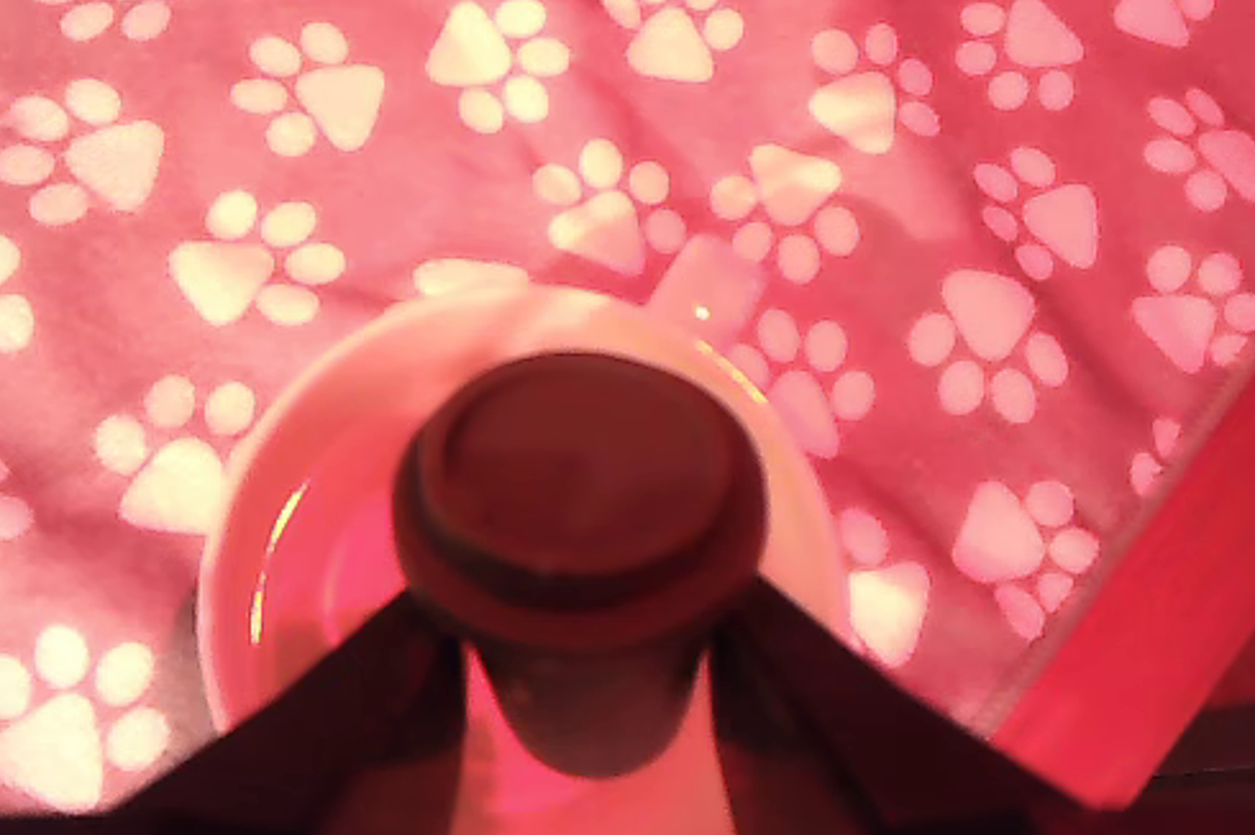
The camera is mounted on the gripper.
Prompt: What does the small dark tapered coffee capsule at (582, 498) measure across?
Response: 31 mm, roughly.

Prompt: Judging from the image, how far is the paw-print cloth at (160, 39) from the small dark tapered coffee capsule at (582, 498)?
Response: I'd say 186 mm.

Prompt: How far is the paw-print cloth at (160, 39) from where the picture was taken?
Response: 249 mm.

